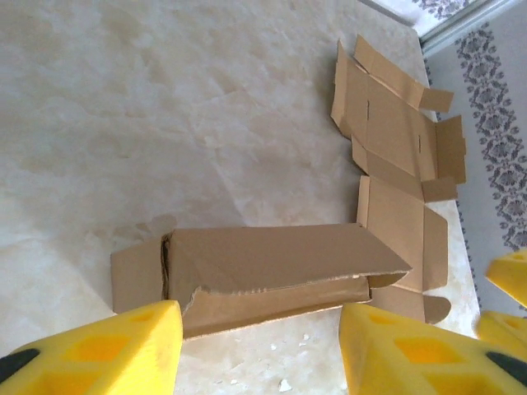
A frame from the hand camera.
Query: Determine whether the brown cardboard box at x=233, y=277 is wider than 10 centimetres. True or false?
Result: false
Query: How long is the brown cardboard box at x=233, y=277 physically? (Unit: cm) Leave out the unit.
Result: 22.4
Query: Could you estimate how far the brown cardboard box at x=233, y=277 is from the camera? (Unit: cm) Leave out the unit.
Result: 14.9
